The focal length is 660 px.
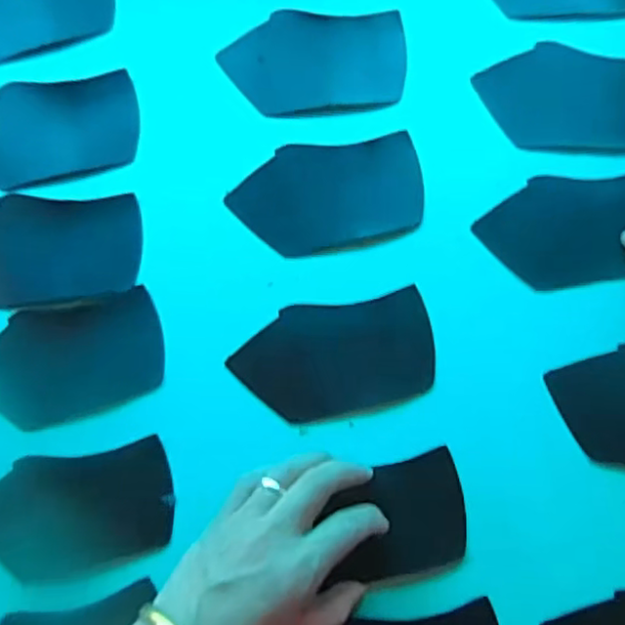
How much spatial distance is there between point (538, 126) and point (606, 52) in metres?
0.07

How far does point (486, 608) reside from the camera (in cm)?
39.4

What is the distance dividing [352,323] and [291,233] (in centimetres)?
8.0

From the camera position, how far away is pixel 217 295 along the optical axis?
18.27 inches

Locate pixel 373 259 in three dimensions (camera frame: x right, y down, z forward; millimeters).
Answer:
(43, -37, 454)

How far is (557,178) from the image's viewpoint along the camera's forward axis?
1.442 feet

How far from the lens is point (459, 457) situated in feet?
1.37

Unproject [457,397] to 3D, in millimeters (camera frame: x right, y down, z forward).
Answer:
(95, 56, 425)

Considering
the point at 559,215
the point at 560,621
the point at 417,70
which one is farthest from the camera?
the point at 417,70

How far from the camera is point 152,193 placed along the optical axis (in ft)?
1.59

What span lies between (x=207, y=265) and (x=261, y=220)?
1.91 inches

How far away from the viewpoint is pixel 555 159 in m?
0.45

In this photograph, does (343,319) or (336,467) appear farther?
(343,319)

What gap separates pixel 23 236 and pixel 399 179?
0.27 metres

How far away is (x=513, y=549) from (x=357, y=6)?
0.39m

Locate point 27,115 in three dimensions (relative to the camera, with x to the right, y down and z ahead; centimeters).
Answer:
(-20.4, -14.2, 50.5)

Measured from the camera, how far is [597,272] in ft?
1.39

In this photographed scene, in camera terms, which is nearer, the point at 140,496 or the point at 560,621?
the point at 560,621

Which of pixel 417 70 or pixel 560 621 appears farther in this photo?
pixel 417 70

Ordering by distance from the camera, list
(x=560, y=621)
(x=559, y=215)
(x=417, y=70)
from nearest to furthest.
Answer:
(x=560, y=621)
(x=559, y=215)
(x=417, y=70)

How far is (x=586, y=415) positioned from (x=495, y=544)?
100mm

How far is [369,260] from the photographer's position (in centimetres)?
45.4

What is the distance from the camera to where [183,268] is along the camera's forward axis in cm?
47.1
